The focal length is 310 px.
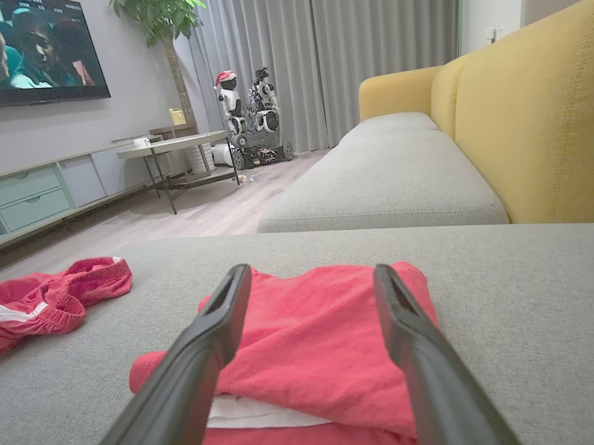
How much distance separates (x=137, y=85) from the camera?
3129 millimetres

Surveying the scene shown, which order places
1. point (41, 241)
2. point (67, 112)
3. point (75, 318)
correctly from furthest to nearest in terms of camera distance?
point (67, 112)
point (41, 241)
point (75, 318)

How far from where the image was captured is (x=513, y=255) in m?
0.33

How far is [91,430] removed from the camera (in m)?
0.23

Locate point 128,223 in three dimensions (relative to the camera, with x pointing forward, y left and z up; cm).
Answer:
(219.8, 117.3, -0.7)

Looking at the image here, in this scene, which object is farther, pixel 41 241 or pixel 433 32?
pixel 433 32

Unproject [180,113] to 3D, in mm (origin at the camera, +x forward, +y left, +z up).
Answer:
(3189, 1147, 1070)

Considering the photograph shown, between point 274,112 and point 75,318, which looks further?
point 274,112

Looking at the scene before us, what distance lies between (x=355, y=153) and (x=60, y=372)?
1040 mm

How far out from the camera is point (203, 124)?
4.02 m

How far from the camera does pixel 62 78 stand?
2.37m

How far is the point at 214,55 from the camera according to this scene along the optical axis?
12.760 feet

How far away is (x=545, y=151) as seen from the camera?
50.9 cm

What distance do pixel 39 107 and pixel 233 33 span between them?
2.28m

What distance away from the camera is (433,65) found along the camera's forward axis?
3.26m

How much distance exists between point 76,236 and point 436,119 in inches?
97.86

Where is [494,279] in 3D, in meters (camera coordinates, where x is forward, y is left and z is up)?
(0.293, -0.194, -0.056)

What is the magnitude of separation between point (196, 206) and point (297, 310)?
2188mm

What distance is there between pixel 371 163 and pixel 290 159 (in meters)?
2.67

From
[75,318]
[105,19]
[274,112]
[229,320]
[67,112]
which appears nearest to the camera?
[229,320]

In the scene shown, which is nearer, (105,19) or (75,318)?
(75,318)

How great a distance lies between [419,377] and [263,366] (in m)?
0.15

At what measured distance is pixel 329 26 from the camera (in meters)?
3.43
